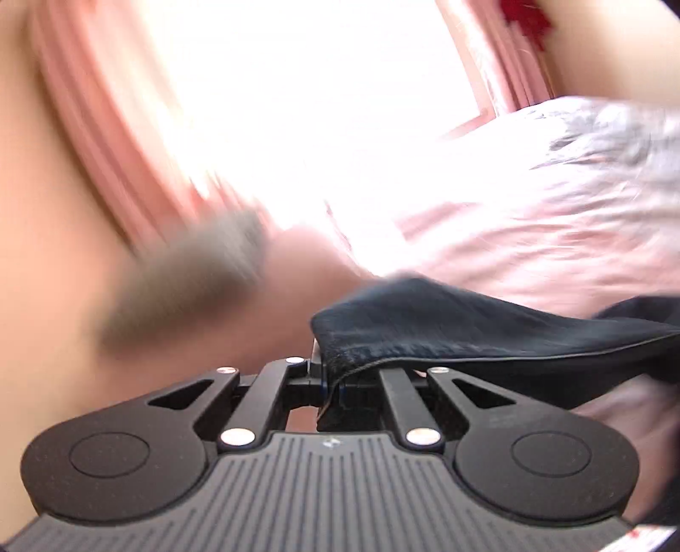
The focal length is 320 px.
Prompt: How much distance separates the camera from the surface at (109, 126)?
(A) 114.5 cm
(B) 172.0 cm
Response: (A)

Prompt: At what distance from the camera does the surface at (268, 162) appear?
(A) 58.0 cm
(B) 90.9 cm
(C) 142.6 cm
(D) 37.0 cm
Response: (C)

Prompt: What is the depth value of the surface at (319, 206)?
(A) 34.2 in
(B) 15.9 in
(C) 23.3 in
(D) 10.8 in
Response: (A)

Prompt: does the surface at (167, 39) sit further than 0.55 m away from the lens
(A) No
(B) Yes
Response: (B)

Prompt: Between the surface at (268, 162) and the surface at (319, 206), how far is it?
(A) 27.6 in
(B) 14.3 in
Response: (A)

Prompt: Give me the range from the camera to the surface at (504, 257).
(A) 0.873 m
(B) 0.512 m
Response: (B)

